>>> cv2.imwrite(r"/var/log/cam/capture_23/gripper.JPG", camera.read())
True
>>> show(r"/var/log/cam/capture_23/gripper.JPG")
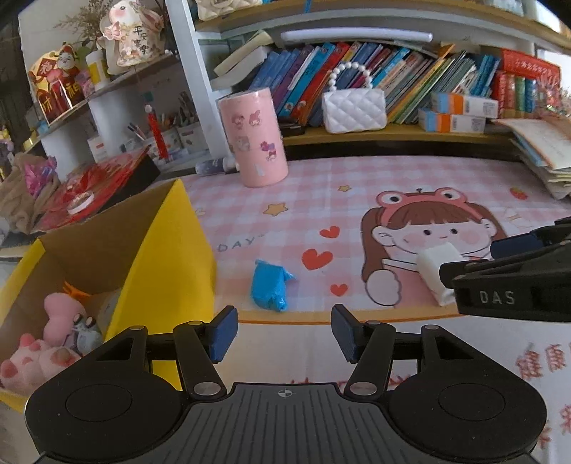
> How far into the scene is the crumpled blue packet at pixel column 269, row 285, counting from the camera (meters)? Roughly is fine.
Roughly 0.24m.
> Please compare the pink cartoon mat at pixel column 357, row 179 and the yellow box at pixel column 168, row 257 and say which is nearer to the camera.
The closer one is the yellow box.
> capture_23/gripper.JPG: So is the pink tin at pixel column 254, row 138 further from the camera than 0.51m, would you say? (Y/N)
N
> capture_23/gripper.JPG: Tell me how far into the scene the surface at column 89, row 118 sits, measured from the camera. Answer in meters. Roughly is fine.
Depth: 0.82m.
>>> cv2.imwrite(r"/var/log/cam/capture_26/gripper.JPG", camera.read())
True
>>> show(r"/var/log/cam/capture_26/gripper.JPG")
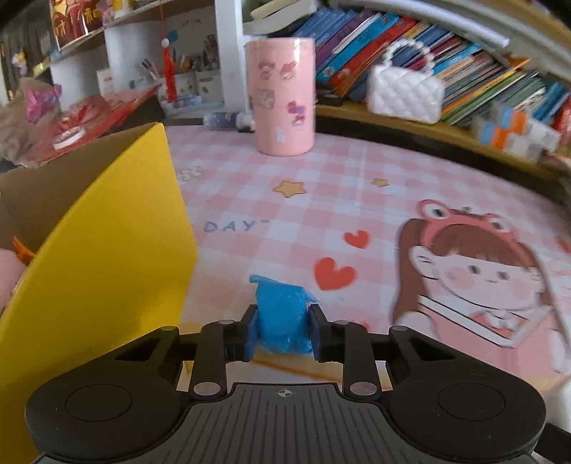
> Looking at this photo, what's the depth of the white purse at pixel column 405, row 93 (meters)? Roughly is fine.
Looks like 0.34m.
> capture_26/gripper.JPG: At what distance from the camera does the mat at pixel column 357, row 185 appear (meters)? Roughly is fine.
Roughly 0.29m.
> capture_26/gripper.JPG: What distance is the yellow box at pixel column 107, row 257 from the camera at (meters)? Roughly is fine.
That's 0.10m.
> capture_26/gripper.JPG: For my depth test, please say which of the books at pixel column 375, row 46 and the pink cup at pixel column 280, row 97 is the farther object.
That's the books.
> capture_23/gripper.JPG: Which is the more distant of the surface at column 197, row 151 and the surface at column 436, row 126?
The surface at column 197, row 151 sits farther back.
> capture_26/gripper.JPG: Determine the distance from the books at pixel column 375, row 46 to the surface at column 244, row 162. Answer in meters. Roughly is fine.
It comes to 0.31m.
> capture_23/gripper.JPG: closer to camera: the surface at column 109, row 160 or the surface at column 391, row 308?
It's the surface at column 391, row 308.
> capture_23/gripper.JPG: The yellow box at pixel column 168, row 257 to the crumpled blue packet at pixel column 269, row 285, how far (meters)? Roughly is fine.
Approximately 0.09m.
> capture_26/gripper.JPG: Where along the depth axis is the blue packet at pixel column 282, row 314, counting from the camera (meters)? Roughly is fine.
Maybe 0.13m.
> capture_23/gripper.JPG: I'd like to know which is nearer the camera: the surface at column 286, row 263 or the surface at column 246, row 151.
The surface at column 286, row 263 is closest.
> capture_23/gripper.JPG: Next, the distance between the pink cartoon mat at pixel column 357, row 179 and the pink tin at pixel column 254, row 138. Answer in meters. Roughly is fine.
Roughly 0.18m.
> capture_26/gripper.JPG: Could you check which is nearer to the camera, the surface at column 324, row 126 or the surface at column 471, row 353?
the surface at column 471, row 353
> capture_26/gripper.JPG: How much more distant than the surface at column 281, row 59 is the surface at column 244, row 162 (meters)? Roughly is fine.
0.08m, approximately.
